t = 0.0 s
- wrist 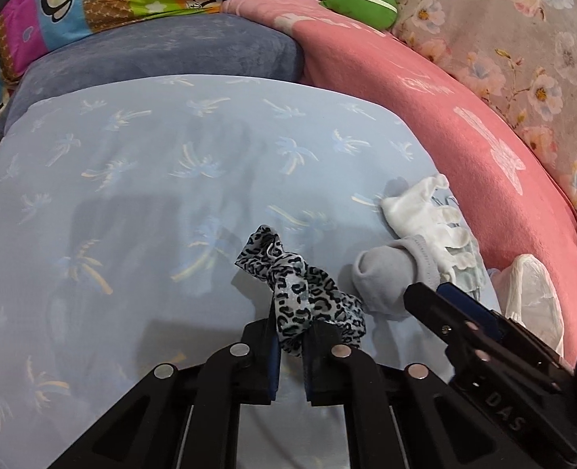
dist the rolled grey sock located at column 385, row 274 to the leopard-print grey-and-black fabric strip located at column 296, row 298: 70 mm
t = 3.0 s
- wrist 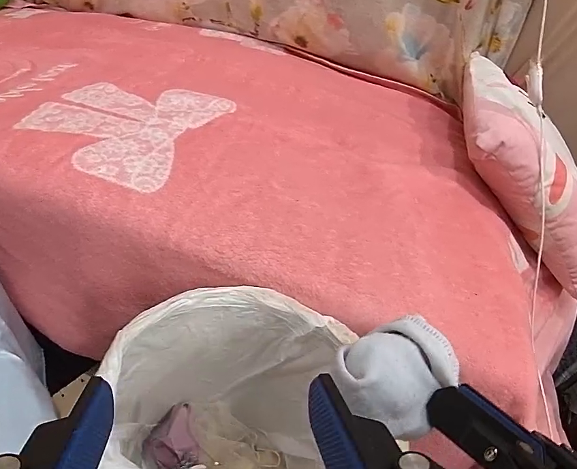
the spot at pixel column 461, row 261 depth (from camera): 475 mm
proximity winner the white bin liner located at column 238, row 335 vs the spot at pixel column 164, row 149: The white bin liner located at column 238, row 335
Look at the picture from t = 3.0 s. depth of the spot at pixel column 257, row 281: 370 mm
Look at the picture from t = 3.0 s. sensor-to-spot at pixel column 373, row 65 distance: 875 mm
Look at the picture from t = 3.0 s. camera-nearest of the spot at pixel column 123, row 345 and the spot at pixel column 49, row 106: The spot at pixel column 123, row 345
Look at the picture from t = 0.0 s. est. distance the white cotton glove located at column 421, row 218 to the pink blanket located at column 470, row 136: 280 mm
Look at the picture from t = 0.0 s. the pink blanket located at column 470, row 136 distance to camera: 323 mm
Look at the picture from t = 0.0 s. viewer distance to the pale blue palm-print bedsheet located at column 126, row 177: 170 mm
